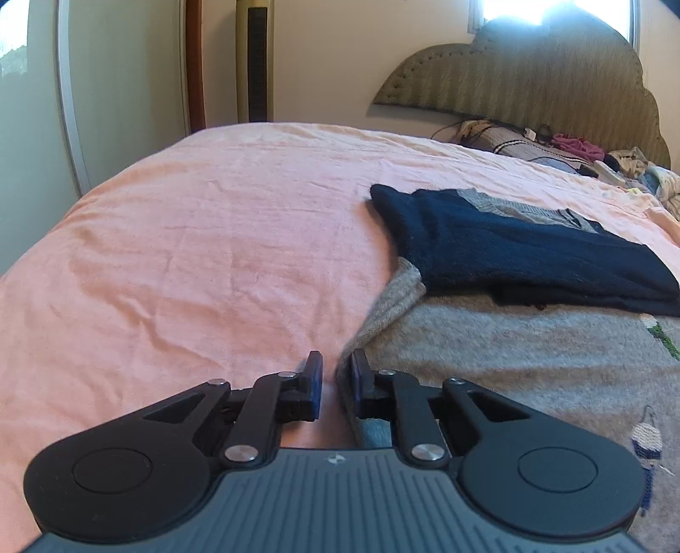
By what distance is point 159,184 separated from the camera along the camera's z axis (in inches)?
12.82

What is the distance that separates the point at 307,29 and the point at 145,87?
0.644 metres

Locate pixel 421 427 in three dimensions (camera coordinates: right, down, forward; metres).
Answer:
(0.021, 0.035, 0.069)

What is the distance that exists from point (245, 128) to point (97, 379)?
1.816ft

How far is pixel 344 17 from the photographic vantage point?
90.7 cm

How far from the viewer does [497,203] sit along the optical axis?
330mm

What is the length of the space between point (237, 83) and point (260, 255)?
1000mm

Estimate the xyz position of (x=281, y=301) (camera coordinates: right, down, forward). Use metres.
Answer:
(-0.033, 0.012, 0.192)

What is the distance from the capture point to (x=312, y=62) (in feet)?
3.373

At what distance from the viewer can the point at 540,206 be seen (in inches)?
14.10

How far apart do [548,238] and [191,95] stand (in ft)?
4.497

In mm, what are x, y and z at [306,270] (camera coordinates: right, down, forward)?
(-20, -8, 218)

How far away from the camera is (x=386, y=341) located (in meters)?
0.163

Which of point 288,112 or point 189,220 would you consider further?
point 288,112

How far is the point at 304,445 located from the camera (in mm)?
122

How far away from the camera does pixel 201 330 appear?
16.8 cm

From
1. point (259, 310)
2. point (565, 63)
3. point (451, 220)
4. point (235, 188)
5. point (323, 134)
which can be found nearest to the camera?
point (259, 310)

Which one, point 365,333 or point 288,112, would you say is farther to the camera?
point 288,112

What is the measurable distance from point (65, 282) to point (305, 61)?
3.971 ft

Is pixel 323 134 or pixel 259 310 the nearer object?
pixel 259 310

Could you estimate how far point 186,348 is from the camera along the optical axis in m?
0.157

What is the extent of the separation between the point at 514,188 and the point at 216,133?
0.519 m

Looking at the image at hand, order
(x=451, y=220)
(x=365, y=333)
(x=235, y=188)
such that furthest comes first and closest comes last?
(x=235, y=188), (x=451, y=220), (x=365, y=333)
